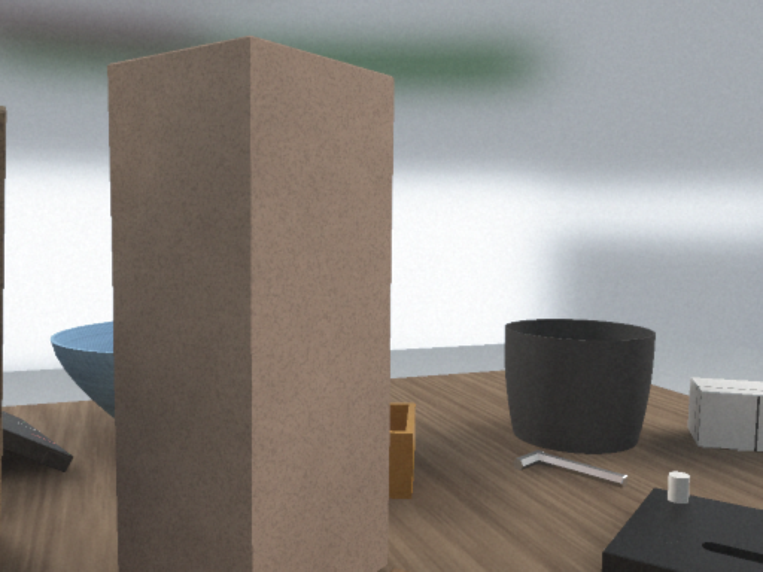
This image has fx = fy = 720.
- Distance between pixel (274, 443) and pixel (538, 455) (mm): 246
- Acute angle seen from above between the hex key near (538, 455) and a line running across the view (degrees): 45
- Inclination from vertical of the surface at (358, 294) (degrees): 0
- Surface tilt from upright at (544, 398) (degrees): 6
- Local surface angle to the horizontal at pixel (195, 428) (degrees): 90
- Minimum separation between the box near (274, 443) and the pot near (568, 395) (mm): 191
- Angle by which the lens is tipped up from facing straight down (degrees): 85
